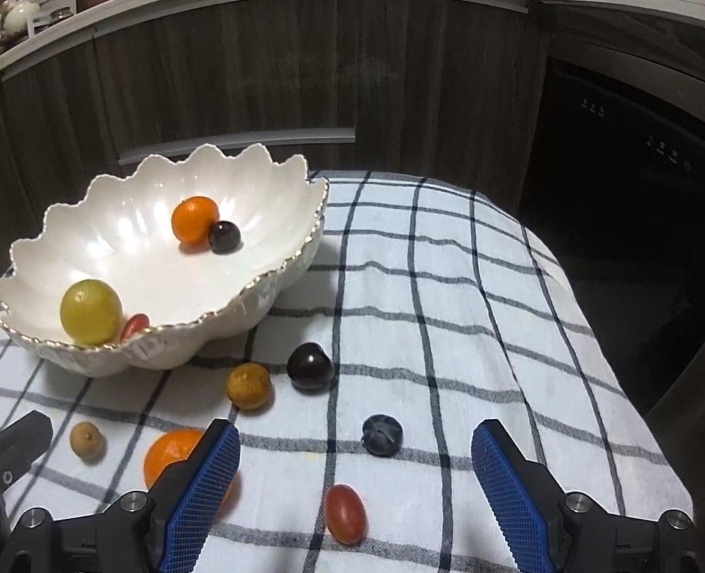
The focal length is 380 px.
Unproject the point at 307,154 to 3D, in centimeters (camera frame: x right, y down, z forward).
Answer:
(-10.1, -29.8, 82.8)

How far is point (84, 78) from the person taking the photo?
2.119 feet

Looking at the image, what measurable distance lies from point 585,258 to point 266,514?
26.10 inches

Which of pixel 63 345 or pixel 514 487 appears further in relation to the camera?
pixel 63 345

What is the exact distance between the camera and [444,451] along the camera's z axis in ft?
0.602

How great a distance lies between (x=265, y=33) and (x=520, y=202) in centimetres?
69.2

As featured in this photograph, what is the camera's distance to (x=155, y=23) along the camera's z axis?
599mm

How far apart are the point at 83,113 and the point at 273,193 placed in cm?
76.8

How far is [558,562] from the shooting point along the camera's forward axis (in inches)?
2.13

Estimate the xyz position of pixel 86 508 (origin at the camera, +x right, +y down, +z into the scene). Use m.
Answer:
(-0.150, 0.119, 0.148)

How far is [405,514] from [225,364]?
0.477 feet

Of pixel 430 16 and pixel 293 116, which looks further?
pixel 293 116

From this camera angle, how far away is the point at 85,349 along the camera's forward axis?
161 millimetres

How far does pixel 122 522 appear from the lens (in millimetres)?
62

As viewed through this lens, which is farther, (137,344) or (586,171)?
(586,171)

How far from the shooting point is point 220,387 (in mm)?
223

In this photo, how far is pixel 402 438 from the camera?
0.189 m

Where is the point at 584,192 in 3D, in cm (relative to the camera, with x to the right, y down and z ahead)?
(41.3, -17.7, 58.4)

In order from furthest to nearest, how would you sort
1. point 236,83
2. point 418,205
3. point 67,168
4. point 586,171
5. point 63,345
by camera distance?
point 67,168 > point 236,83 > point 586,171 > point 418,205 > point 63,345

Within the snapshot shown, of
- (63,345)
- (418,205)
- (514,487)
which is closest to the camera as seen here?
(514,487)

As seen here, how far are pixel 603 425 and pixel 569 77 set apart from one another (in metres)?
0.666

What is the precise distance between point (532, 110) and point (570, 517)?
2.915ft

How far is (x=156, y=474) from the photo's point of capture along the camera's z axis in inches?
5.66
